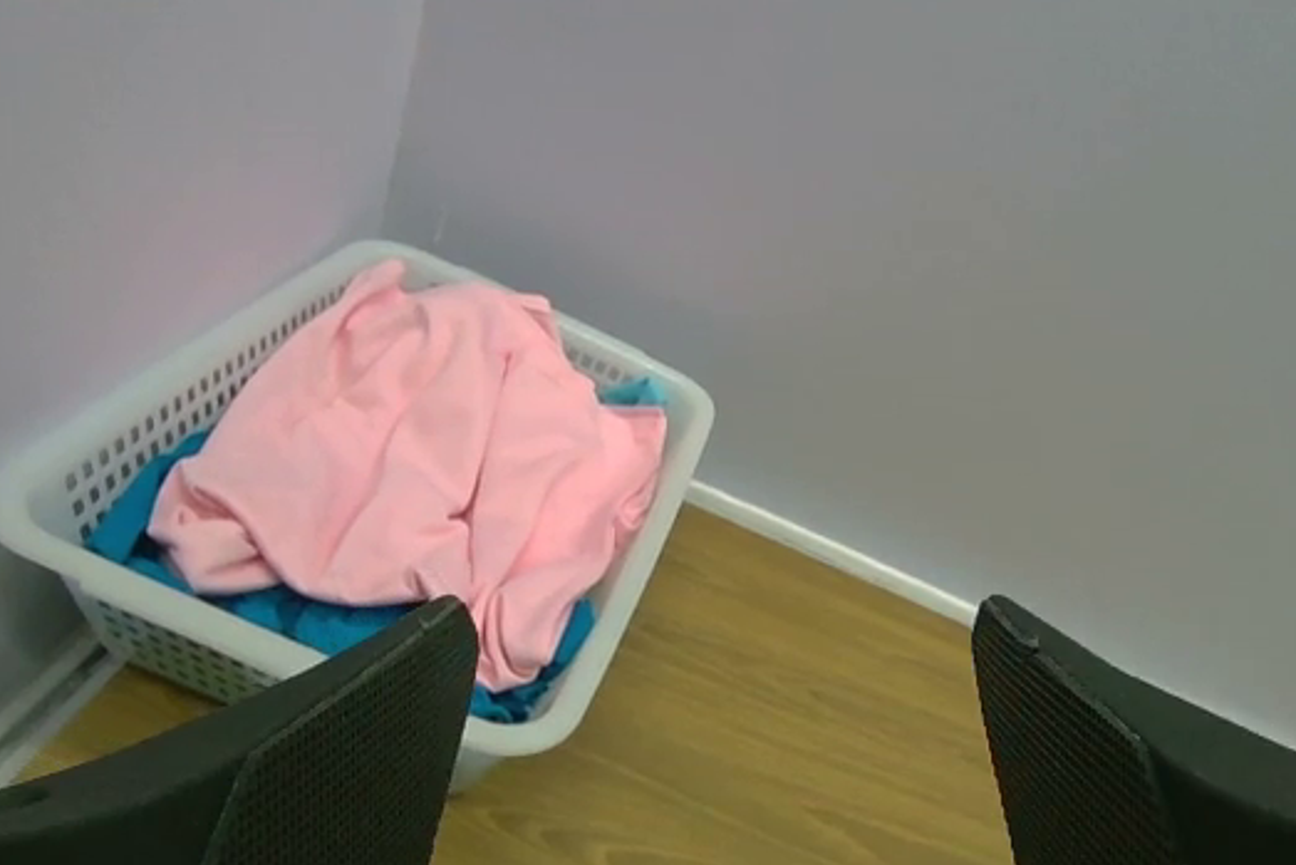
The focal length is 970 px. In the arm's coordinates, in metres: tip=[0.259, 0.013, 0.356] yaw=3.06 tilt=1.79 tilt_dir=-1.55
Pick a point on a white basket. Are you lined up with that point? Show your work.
White basket: pixel (45, 501)
Where the gripper would land if it went straight down: below the image
Gap right in the image ≈ -0.221 m
Gap up in the image ≈ 0.222 m
Image right, in the arm's axes = (cos(yaw), sin(yaw)) = (cos(3.06), sin(3.06)) = (-0.997, 0.082)
Image up, in the arm's axes = (-sin(yaw), cos(yaw)) = (-0.082, -0.997)
Move = gap right × image right + gap up × image up = -0.221 × (-0.997, 0.082) + 0.222 × (-0.082, -0.997) = (0.202, -0.239) m
New position = tip + move = (0.259, 0.013) + (0.202, -0.239) = (0.461, -0.226) m
Length of the move = √(0.202² + (-0.239)²) = 0.313 m
Lined up (within 0.02 m)? 0.313 ≥ 0.02, so no
